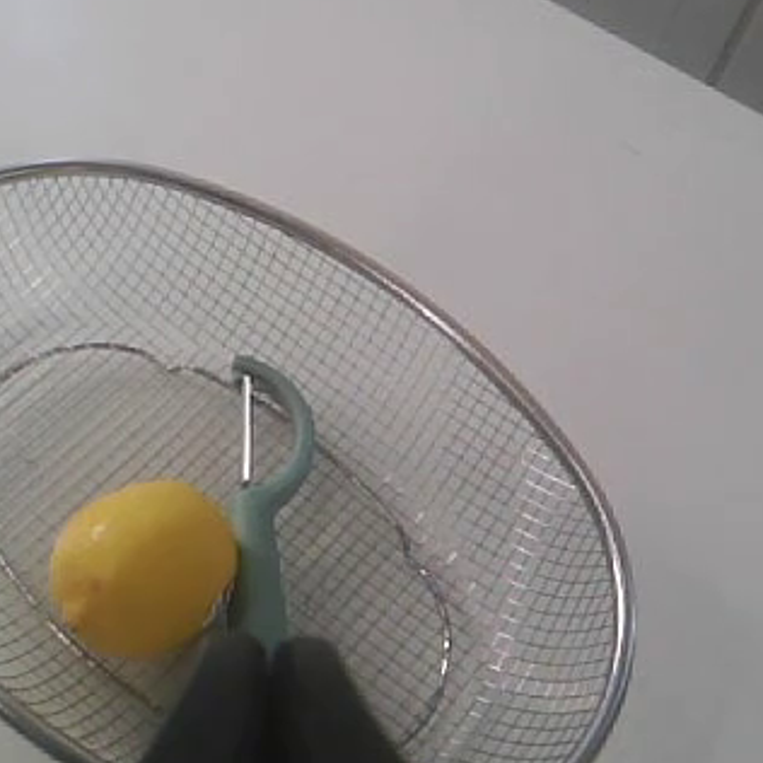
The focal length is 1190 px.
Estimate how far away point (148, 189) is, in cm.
48.2
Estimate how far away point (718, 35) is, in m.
1.018
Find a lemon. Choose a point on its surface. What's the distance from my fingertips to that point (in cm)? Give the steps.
Where the fingertips would meet: pixel (273, 746), depth ~ 12.0 cm
Lemon: pixel (146, 558), depth ~ 39.0 cm
Ahead = object depth - fingertip depth = 39.0 - 12.0 = 27.0 cm
Right of the fingertips ~ -3.8 cm
Down from the fingertips ~ 1.5 cm
Distance = sqrt(ahead**2 + right**2 + down**2) = sqrt(27.0**2 + (-3.8)**2 + 1.5**2) = 27.3 cm
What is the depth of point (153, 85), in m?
0.605
